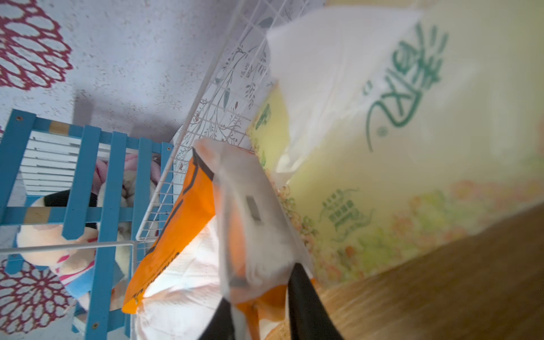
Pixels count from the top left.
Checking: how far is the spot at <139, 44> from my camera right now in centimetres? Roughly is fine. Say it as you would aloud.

twenty-nine centimetres

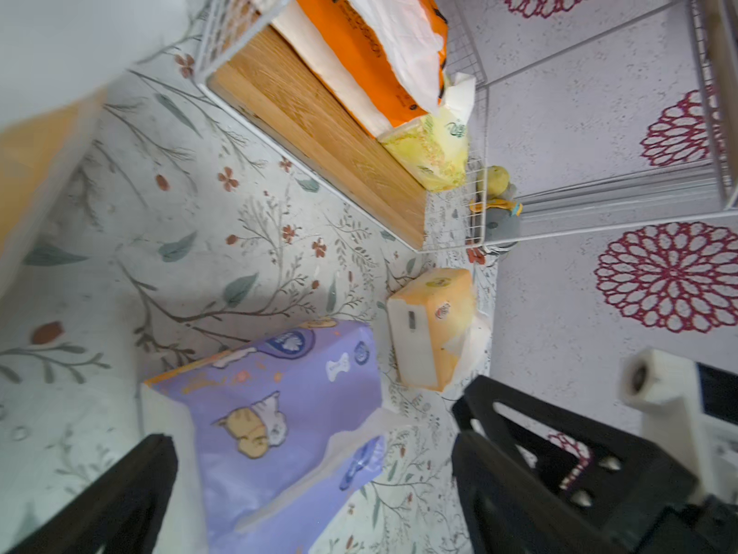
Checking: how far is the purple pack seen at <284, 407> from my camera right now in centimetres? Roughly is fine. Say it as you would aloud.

fifteen centimetres

